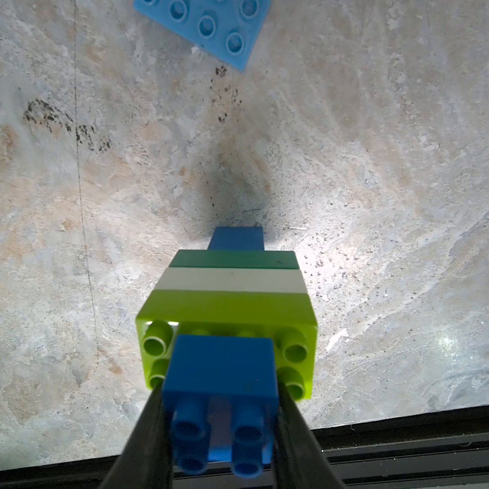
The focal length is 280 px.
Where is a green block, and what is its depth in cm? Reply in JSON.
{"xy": [241, 258], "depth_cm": 13.3}
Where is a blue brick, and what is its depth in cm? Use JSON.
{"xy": [220, 393], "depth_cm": 7.0}
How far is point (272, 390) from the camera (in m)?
0.071
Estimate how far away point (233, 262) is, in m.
0.130
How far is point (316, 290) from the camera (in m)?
0.195
